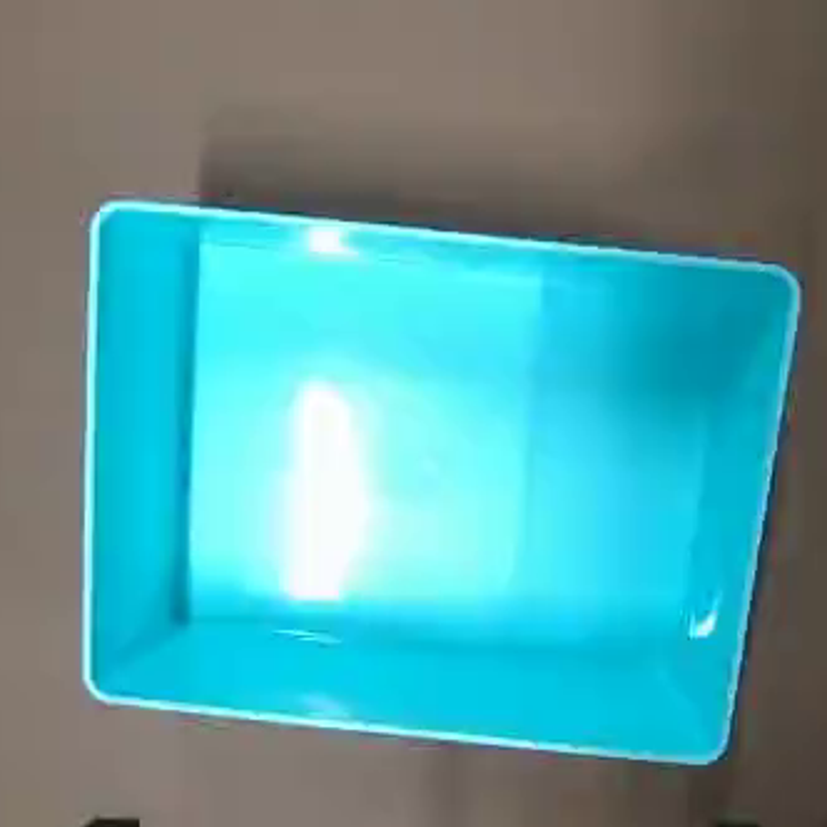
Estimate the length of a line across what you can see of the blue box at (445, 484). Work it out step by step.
True size ≈ 31.9 cm
Edges: (84, 445), (765, 520)
Size in the image = sqrt((765 - 84)^2 + (520 - 445)^2) = 685 px
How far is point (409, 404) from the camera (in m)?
0.537
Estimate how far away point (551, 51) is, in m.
0.495
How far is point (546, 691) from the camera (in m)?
0.528
